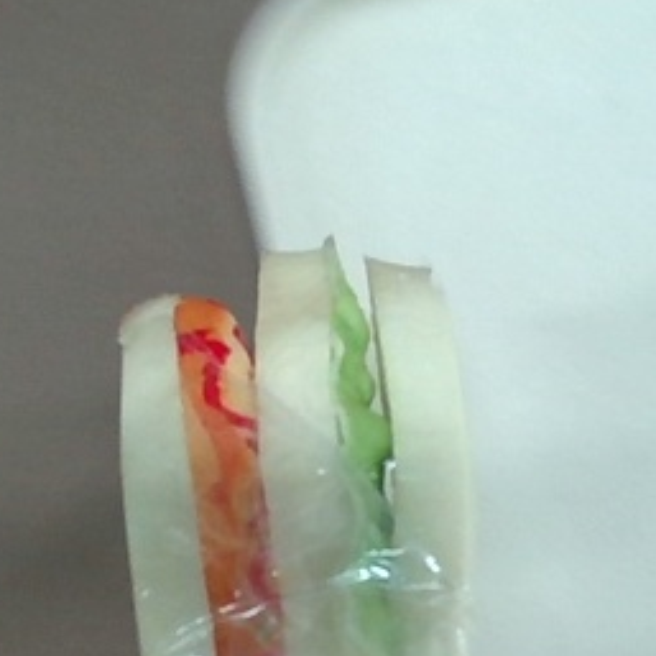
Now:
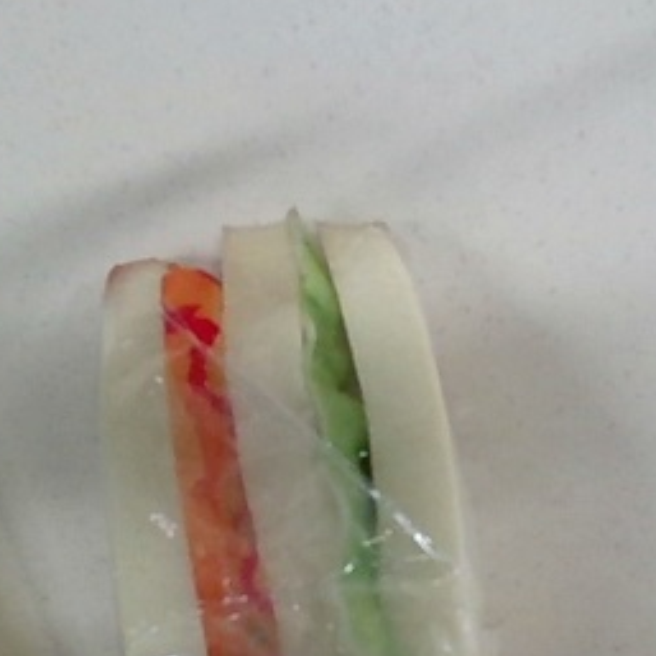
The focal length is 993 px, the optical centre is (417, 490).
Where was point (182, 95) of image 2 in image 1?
[550, 263]
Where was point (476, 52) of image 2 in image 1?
out of view
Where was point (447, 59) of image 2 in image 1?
out of view
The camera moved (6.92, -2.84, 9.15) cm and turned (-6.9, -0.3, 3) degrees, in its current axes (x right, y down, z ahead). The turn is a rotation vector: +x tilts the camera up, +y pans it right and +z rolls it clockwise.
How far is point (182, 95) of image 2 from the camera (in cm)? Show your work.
Same point in image 1: (550, 263)
Lens distortion: small
Without the rotation = (550, 263) rotated by (6.9, 0.3, -3) degrees = (545, 126)
Parallax in x = 545 - 182 = 363 px
Pixels from centre = 545 - 417 = 128 px
Depth = (focal length * move right - pixels from centre * move ahead) / parallax = (993 * 6.92 - 128 * 9.15) / 363 = (6871.56 - 1171.2) / 363 = 5700.36 / 363 = 15.7 cm
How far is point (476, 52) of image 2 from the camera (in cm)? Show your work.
Same point in image 1: out of view, so can't triangulate
Depth by eye: about 15.2 cm
